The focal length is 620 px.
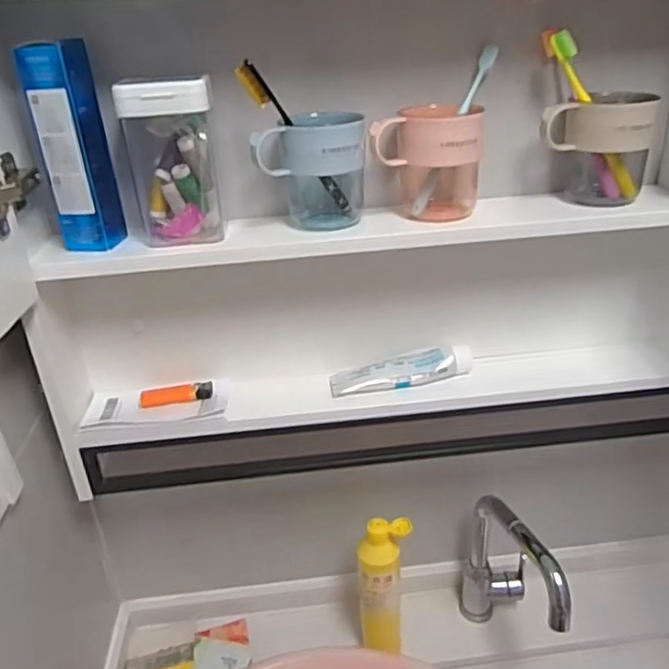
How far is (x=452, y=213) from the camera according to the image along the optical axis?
2.090 feet

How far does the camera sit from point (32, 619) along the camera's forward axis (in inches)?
25.44

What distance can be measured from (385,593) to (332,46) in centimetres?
66.7

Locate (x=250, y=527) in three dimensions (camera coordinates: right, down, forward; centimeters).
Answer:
(-13.2, 30.3, 96.7)

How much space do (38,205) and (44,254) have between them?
0.053 meters

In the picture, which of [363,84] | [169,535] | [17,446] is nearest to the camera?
[17,446]

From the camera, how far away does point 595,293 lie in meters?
0.769

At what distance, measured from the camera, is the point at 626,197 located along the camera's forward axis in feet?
2.091

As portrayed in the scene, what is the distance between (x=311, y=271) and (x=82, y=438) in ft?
1.196

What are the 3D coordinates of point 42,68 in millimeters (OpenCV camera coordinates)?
(-258, -235, 544)

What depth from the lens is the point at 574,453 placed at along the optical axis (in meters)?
0.956

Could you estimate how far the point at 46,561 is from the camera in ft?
2.253

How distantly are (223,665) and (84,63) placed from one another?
2.482ft

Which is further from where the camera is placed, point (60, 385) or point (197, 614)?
point (197, 614)

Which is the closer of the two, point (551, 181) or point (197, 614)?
point (551, 181)

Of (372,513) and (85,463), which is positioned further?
(372,513)

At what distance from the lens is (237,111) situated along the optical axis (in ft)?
2.057

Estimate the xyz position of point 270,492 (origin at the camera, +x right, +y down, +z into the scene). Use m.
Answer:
(-0.099, 0.246, 0.962)

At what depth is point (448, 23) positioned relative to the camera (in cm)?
64.8

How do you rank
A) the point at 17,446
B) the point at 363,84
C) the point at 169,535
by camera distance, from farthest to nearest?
the point at 169,535 > the point at 363,84 > the point at 17,446

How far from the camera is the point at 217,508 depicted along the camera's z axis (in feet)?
3.138

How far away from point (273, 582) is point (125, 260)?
60.5 centimetres

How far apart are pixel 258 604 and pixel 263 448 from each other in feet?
0.830
